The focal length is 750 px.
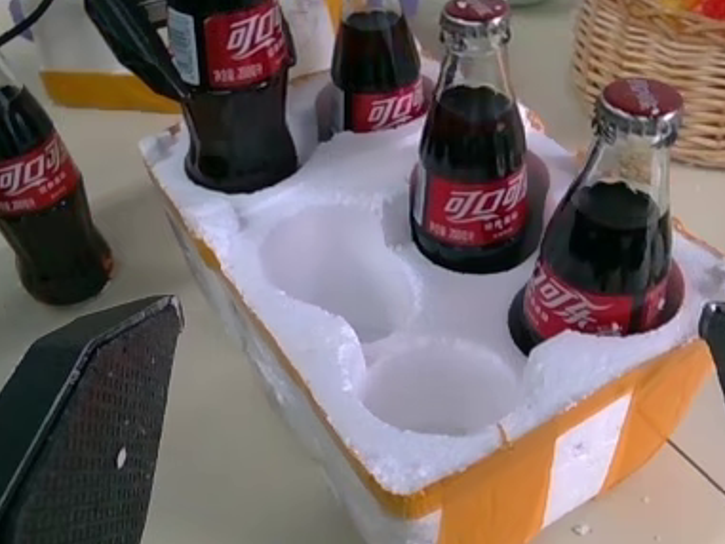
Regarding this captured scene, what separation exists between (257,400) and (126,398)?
305mm

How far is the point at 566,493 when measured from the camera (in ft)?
0.99

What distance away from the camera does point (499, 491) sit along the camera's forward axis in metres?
0.26

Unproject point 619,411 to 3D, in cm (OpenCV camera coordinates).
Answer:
(9.4, 5.1, 27.9)

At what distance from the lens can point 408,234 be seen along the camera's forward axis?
1.187 ft

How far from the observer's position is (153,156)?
37.9 cm

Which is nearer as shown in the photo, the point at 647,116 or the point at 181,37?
the point at 647,116

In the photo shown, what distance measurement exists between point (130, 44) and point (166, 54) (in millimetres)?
19

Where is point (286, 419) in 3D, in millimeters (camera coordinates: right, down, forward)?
(-36, 71, 360)

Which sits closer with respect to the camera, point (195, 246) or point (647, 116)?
point (647, 116)

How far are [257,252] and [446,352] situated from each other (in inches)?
3.59

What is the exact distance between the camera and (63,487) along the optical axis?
6.6cm

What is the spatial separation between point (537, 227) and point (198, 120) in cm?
16.1

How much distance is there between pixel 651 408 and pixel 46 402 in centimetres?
26.9

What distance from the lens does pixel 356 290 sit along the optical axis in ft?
1.16

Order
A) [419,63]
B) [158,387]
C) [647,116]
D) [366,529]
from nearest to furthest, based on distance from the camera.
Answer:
1. [158,387]
2. [647,116]
3. [366,529]
4. [419,63]

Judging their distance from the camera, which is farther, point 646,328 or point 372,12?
point 372,12

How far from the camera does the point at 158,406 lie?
90mm

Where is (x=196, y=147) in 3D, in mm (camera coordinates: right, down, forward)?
(-78, -59, 353)

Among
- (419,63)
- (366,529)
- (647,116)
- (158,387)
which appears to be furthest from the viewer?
(419,63)

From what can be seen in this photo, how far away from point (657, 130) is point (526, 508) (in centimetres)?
14.5

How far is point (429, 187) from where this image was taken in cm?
33.5

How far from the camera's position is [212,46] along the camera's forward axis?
31.0 centimetres
